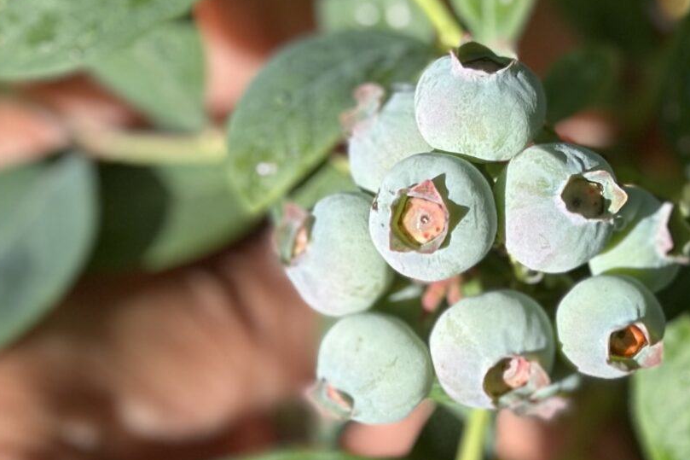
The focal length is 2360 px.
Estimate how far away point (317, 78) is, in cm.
24.2
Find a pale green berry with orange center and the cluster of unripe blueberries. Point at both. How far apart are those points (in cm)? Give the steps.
Pale green berry with orange center: pixel (494, 352), depth ~ 20.8 cm
Cluster of unripe blueberries: pixel (449, 245), depth ~ 20.5 cm
Offset in the image plane ~ 1.0 cm
Depth offset = 20.8 - 20.5 = 0.3 cm
Distance = sqrt(offset in the image plane**2 + depth offset**2) = sqrt(1.0**2 + 0.3**2) = 1.0 cm
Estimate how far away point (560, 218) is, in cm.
20.4
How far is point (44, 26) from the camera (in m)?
0.244
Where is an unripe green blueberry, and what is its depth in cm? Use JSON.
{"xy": [559, 207], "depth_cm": 20.4}
